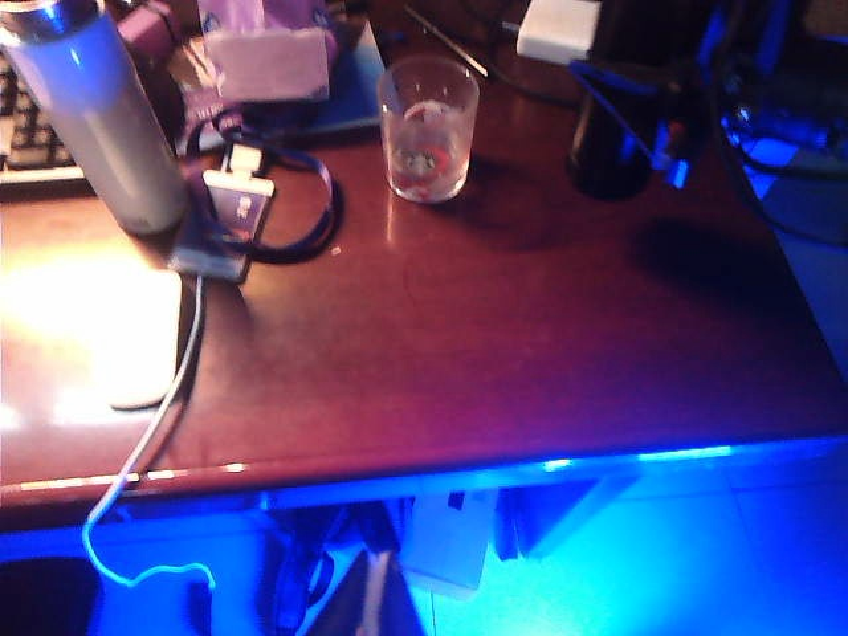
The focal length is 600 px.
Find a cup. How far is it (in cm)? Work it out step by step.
Pixel: (427, 127)
Opposite edges: (428, 53), (428, 203)
Span in pixels = 203 - 53 = 150 px
Real span ≈ 11.8 cm
Depth = focal length × real span / span in pixels = 600 × 11.8 / 150 = 47.2 cm
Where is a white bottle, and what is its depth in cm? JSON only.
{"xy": [100, 127], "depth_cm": 40.3}
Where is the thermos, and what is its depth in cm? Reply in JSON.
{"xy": [607, 138], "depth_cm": 41.2}
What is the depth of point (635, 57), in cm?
37.1
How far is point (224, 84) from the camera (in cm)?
52.5
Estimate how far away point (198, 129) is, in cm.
54.4
